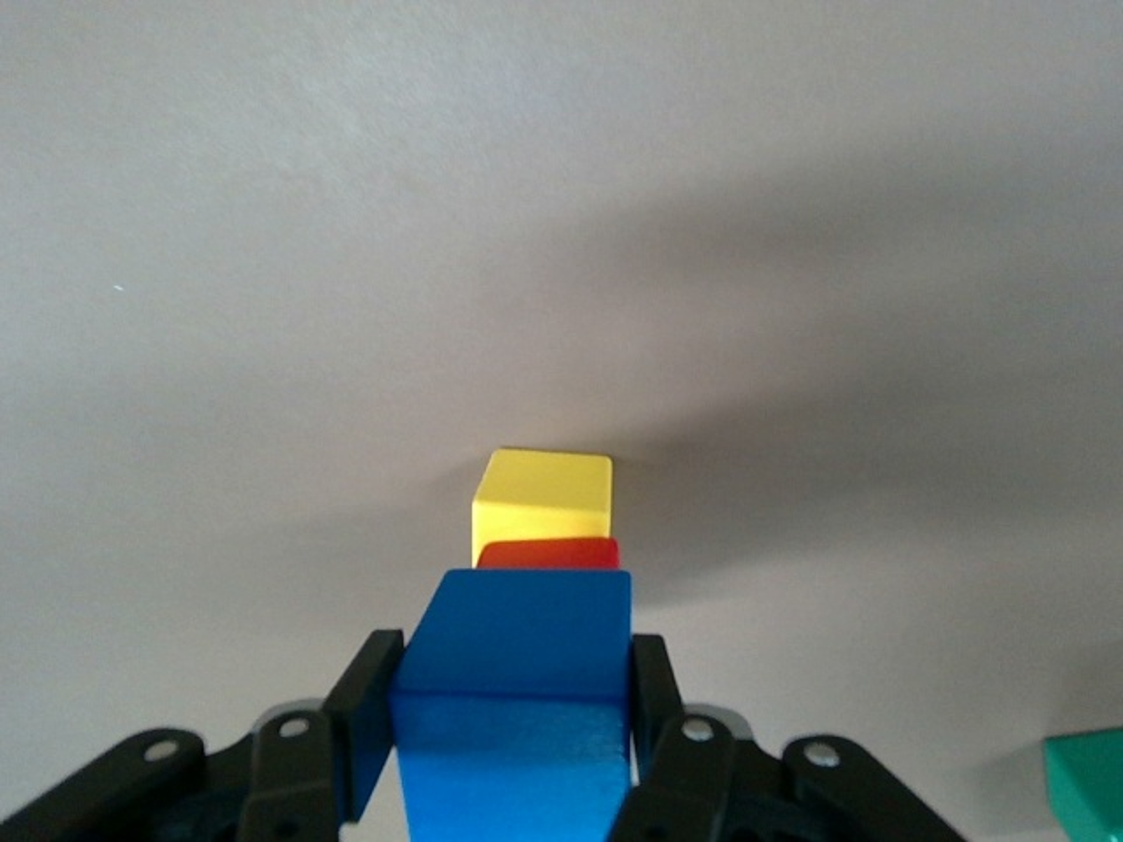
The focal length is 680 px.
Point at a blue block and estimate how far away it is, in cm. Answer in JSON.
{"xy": [515, 704], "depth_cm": 13.4}
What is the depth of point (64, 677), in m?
0.354
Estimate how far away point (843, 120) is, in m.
0.228
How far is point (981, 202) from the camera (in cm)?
23.5
